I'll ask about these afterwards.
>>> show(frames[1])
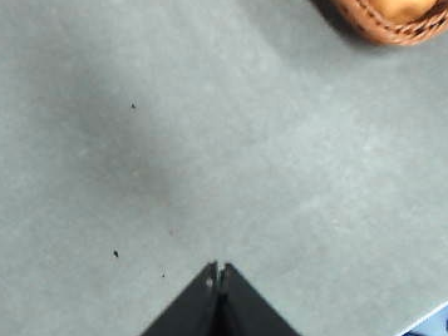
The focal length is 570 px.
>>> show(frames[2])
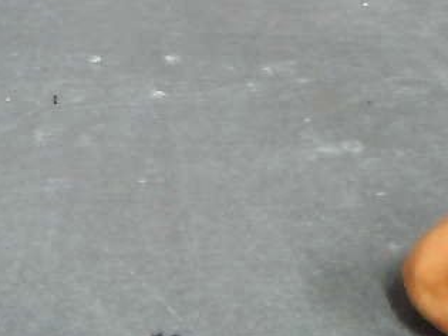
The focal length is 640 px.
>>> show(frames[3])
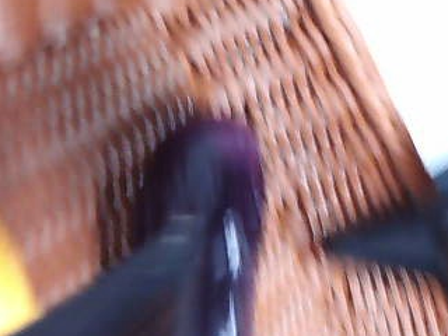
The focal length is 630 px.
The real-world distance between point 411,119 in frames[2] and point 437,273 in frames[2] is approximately 229 mm.
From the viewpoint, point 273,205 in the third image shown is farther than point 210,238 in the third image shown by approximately 67 mm.
